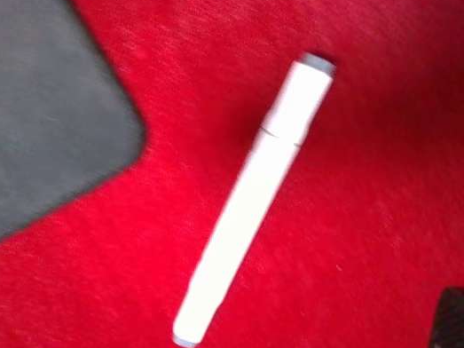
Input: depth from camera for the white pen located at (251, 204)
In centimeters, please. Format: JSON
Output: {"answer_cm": 24.8}
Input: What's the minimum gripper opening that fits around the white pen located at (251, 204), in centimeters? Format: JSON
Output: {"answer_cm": 1.9}
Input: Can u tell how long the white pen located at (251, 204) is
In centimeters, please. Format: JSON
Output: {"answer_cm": 15.2}
